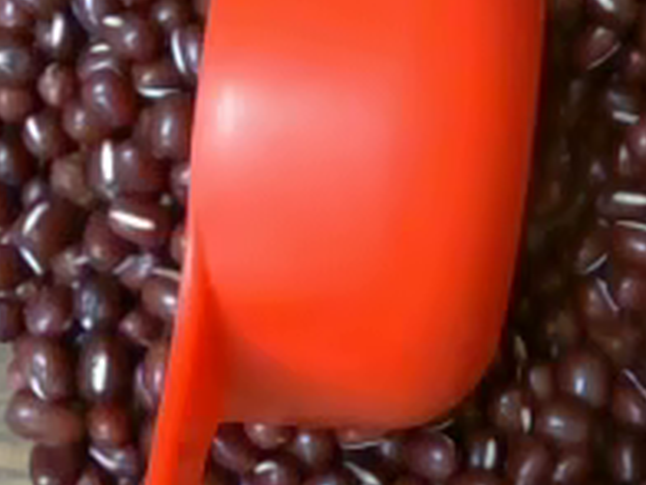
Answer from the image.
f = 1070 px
[request] Find the distance between the spot at pixel (575, 110) and the spot at pixel (248, 37). In centimetres, please. Number only.
[reply] 5
[request] Distance of the spot at pixel (591, 1) relative to the spot at pixel (558, 423) (centimetres)? Number only.
[reply] 5
[request] Is the spot at pixel (407, 117) in front of the spot at pixel (561, 44), as seen from the camera? Return a boolean.
[reply] true
[request] How far into the scene is the spot at pixel (591, 1), counting from the camera (centimetres)? Number only.
[reply] 12
[request] Hey, which is nearer the camera, the spot at pixel (558, 423) or the spot at pixel (248, 37)?
[reply] spot at pixel (248, 37)
[request] How far does the camera sit from the spot at pixel (535, 328) (centimetres)? Number only.
[reply] 13
[request] Would you say the spot at pixel (575, 110) lies more than 30 cm from where the camera is? Return a boolean.
[reply] false
